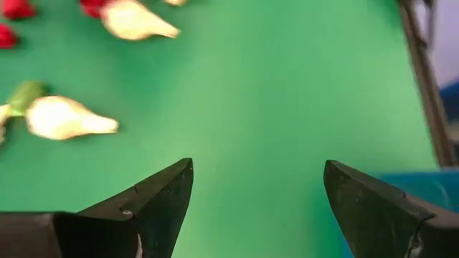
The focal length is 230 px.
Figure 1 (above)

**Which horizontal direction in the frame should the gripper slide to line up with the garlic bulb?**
Left.

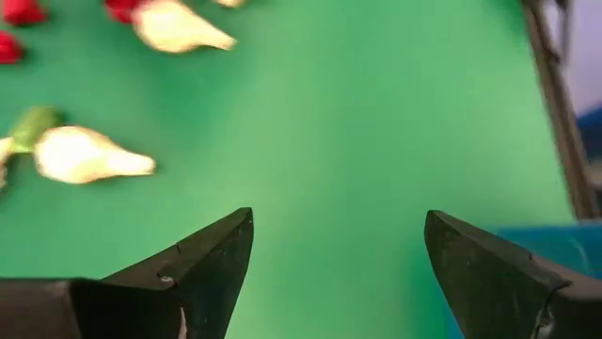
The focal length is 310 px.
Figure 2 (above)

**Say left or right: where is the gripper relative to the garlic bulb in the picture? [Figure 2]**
Right.

